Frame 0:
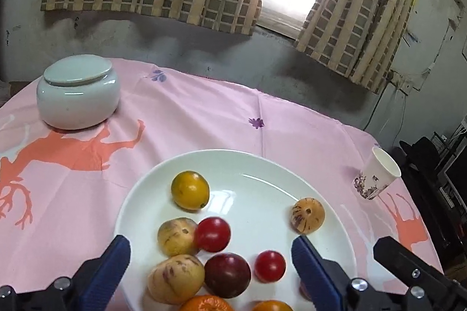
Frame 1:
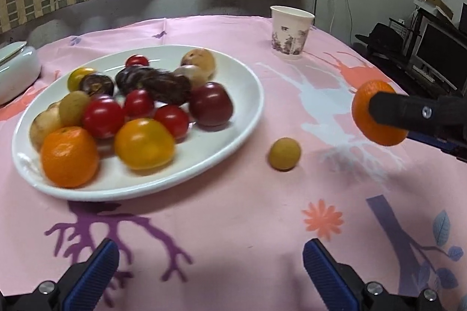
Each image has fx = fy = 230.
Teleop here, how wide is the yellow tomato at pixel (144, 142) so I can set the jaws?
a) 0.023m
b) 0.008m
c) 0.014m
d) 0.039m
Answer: d
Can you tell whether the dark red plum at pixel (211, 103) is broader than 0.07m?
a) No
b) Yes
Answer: a
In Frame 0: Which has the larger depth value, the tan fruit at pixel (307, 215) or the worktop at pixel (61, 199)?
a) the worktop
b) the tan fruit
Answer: b
